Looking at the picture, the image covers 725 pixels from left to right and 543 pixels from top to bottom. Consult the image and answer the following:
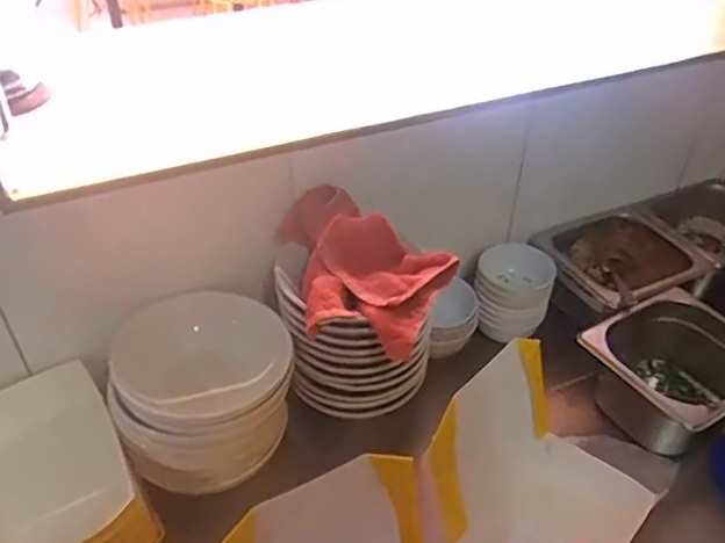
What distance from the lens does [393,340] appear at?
0.600 m

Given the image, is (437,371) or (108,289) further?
(437,371)

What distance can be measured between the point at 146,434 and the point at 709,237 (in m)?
0.802

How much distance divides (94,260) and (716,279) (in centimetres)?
73.0

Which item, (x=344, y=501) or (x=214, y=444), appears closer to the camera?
(x=344, y=501)

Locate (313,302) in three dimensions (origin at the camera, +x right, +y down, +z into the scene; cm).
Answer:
(-4.5, 2.8, 61.4)

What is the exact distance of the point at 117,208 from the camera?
62.3 centimetres

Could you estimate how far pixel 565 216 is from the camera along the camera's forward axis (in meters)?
1.069

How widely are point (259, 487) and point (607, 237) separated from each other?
549 mm

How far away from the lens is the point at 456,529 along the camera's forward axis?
1.978ft

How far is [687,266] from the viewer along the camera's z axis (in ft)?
2.830

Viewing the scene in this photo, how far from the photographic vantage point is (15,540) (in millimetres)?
587

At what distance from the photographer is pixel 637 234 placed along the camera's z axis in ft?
2.935

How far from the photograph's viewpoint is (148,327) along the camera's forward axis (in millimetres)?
672

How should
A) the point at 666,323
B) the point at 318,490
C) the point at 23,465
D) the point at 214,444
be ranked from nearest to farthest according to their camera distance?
1. the point at 318,490
2. the point at 214,444
3. the point at 23,465
4. the point at 666,323

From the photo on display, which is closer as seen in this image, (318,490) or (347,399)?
(318,490)

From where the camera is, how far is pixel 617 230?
0.902 meters

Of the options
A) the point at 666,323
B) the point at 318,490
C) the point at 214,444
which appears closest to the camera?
the point at 318,490

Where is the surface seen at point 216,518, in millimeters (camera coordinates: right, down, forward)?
(-168, 284, 769)

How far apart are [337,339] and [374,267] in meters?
0.085

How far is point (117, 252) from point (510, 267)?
0.468m

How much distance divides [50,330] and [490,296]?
19.40 inches

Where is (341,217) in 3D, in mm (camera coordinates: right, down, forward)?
(-22, -55, 684)
